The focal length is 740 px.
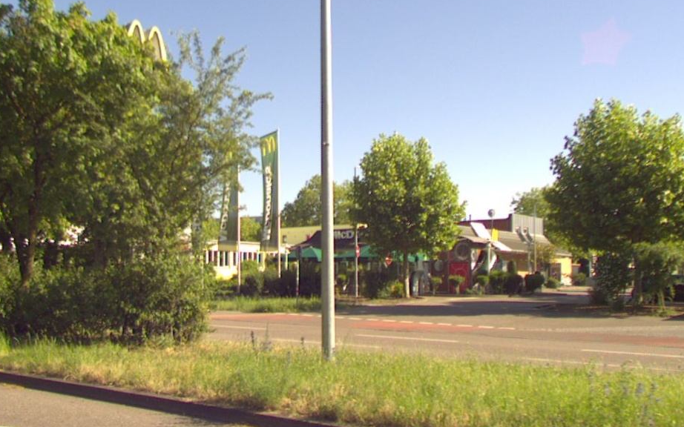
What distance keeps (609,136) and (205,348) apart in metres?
24.1

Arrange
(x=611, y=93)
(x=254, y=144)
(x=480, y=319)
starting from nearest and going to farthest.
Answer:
(x=254, y=144), (x=480, y=319), (x=611, y=93)

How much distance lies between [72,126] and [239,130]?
3.69 meters

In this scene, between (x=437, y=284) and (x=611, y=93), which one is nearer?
(x=611, y=93)

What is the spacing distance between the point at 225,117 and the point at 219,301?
3070 mm

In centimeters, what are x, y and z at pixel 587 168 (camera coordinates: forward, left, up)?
(3126, -965, 168)

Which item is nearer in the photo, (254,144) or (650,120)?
(254,144)

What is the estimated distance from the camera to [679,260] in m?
28.3

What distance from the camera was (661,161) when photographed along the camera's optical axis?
96.3ft

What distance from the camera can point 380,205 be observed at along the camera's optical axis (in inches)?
1385

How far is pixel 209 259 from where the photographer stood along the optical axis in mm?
11094

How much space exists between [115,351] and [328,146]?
12.9ft

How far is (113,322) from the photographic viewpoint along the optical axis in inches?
486

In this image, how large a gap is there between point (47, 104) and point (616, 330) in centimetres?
1701

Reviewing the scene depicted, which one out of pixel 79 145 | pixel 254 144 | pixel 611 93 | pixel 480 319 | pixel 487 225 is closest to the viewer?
pixel 254 144

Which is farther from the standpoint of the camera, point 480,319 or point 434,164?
point 434,164

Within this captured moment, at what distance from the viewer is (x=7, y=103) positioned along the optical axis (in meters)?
12.8

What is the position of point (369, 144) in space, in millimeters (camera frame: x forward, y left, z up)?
(38319, -1291, 3403)

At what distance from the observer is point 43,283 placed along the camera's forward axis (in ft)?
41.7

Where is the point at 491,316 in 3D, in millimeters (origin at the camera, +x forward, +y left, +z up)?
(27205, -5241, -3615)

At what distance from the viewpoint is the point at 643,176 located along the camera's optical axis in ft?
96.7

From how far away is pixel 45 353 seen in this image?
9.18 m

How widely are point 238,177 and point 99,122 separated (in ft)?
11.2
